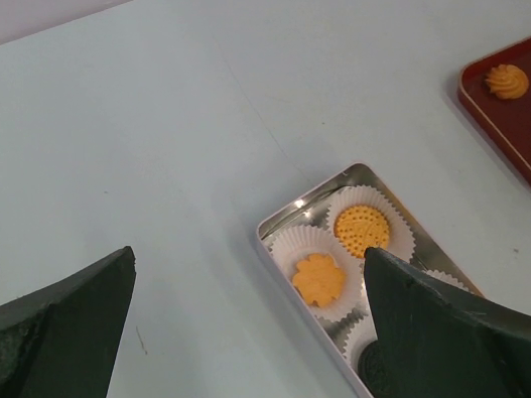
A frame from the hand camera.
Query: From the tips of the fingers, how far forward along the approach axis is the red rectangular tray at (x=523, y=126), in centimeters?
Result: 23.4cm
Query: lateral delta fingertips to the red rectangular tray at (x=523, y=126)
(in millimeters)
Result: 276mm to the right
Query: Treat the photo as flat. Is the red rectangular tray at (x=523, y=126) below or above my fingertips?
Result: above
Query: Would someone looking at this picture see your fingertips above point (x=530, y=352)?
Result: yes
